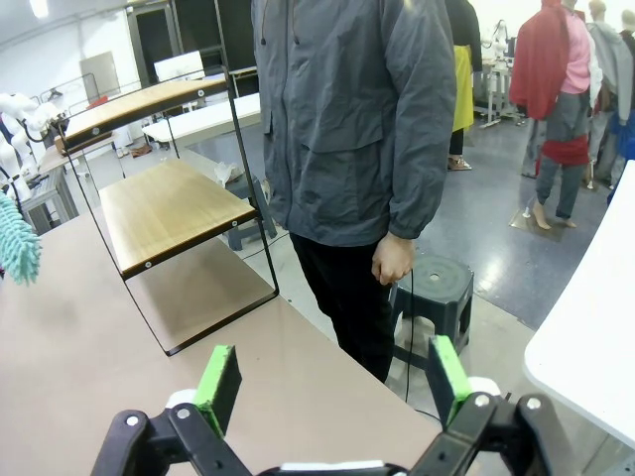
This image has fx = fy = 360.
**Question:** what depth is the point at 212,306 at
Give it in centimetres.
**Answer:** 58 centimetres.

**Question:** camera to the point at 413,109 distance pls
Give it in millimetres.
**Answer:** 545 millimetres.

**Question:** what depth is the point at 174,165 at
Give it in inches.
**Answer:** 28 inches.

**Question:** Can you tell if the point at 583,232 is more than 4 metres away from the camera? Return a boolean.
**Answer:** False

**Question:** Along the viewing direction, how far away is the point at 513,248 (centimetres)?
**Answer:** 193 centimetres.

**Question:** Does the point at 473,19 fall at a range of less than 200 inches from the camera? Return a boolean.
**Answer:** True

